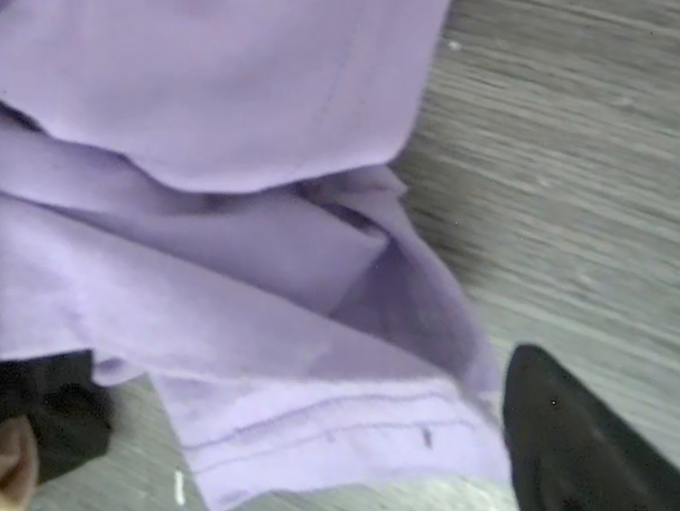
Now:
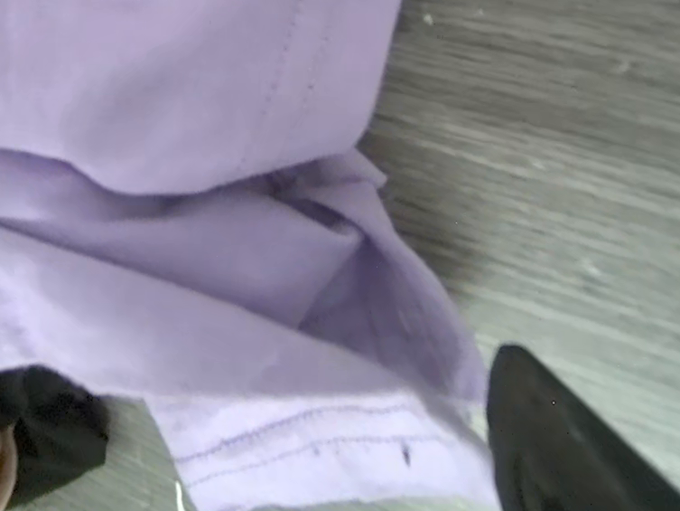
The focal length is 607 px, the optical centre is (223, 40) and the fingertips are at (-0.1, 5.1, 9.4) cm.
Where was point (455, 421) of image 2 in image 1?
[481, 406]
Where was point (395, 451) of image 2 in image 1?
[416, 436]
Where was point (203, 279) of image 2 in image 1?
[250, 272]
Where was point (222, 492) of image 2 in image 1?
[230, 478]
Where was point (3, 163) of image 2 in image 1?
[69, 155]
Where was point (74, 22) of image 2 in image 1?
[145, 25]
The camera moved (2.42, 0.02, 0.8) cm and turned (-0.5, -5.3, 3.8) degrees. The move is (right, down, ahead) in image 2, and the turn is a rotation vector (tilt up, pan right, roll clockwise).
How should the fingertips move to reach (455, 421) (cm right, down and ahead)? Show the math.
In image 1: (481, 406)
Lens distortion: small
With the camera's turn undone = (481, 406) rotated by (0.5, 5.3, -3.8) degrees = (574, 395)
Parallax in x = 574 - 455 = 119 px
Pixels from centre = 574 - 223 = 351 px
Depth = (focal length * move right - pixels from centre * move ahead) / parallax = (607 * 2.42 - 351 * 0.8) / 119 = (1468.94 - 280.8) / 119 = 1188.14 / 119 = 10.0 cm
Right of the camera ~ 3.8 cm
Down from the camera ~ 5.9 cm
From the fingertips = (right, down, depth) - fingertips = (3.8, 5.9, 10.0) - (-0.1, 5.1, 9.4) = (3.9, 0.8, 0.6) cm
Between the fingers? maybe
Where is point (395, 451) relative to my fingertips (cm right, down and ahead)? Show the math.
In image 1: (416, 436)
Lens distortion: small
With the camera's turn undone = (416, 436) rotated by (0.5, 5.3, -3.8) degrees = (505, 427)
Parallax in x = 505 - 395 = 110 px
Pixels from centre = 505 - 223 = 282 px
Depth = (focal length * move right - pixels from centre * move ahead) / parallax = (607 * 2.42 - 282 * 0.8) / 110 = (1468.94 - 225.6) / 110 = 1243.34 / 110 = 11.3 cm
Right of the camera ~ 3.2 cm
Down from the camera ~ 7.2 cm
From the fingertips = (right, down, depth) - fingertips = (3.2, 7.2, 11.3) - (-0.1, 5.1, 9.4) = (3.3, 2.1, 1.9) cm
Between the fingers? no
